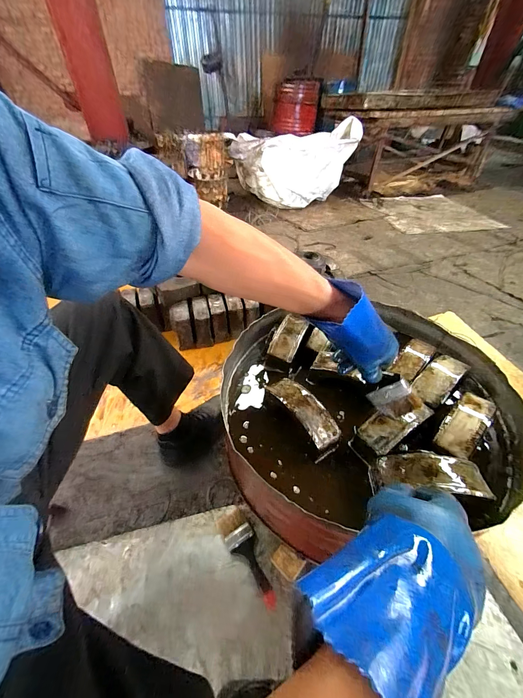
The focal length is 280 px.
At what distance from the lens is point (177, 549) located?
2.229 ft

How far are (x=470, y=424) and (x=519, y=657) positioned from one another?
0.496 metres

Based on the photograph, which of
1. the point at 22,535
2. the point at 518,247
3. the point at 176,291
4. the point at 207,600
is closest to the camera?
the point at 22,535

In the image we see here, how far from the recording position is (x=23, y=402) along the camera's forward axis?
23.7 centimetres

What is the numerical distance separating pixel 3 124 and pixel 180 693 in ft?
1.531

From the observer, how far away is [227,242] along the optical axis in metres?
0.318

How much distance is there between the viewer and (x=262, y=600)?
609 millimetres

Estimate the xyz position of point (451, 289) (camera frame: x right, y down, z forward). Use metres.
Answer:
(1.125, -0.353, 1.672)

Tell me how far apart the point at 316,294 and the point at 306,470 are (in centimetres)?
32.2

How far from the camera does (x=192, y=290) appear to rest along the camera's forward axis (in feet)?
3.998

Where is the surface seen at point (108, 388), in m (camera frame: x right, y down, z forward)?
(-0.576, 0.149, 1.066)

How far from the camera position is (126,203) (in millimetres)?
249

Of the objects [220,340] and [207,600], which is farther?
[220,340]

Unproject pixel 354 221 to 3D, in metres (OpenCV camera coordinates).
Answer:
(0.831, -1.147, 2.536)

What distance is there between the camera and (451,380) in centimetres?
57.9

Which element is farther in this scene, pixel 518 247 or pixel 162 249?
pixel 518 247

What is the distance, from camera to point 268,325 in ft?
2.370

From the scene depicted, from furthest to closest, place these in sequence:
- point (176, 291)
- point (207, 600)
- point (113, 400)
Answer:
point (176, 291)
point (113, 400)
point (207, 600)

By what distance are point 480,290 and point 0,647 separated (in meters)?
2.131

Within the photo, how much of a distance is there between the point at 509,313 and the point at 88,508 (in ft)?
6.588

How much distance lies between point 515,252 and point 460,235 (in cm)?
42.6

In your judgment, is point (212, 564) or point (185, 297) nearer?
point (212, 564)

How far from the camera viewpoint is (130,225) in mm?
255
